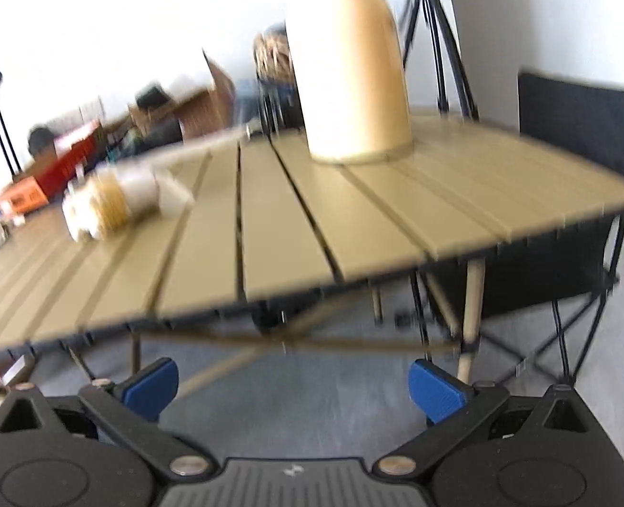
How far from the camera would you say the black folding chair located at 581,123 is? Report lengths in centimeters. Round it. Just the number.
=> 44
How far from the camera would you say the table located at 294,230 is? Report lengths in centimeters. Round it. Just the number.
=> 27
How far from the camera would you say the spot at pixel 408,261 is? Report lengths in centimeters. Round it. Just the number.
=> 21
How far from the camera would you say the spot at pixel 481,205 is? Report lengths in centimeters. Round it. Just the number.
=> 26
How far from the camera would you say the spot at pixel 494,20 is? Report lengths in centimeters. Round it. Just the number.
=> 150
